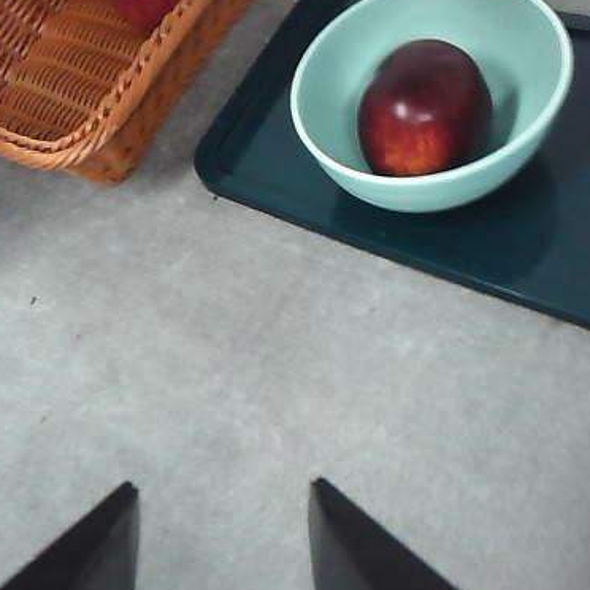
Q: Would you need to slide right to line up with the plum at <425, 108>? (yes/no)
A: yes
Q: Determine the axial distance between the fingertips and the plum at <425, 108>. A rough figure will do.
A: 223mm
